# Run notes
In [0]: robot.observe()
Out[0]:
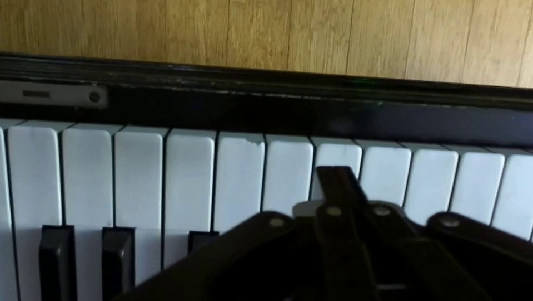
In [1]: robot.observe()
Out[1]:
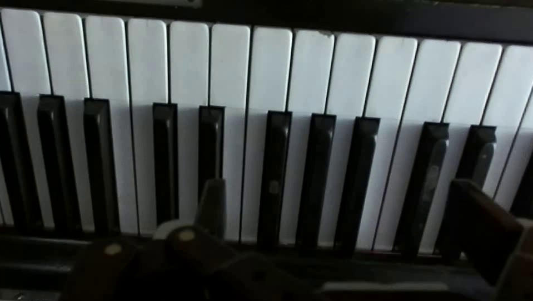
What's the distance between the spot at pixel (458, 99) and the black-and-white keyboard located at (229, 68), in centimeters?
13.4 cm.
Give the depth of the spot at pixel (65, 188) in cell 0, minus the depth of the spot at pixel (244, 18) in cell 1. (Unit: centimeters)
-5.4 cm.
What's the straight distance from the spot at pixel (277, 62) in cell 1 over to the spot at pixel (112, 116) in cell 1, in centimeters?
10.5 cm.
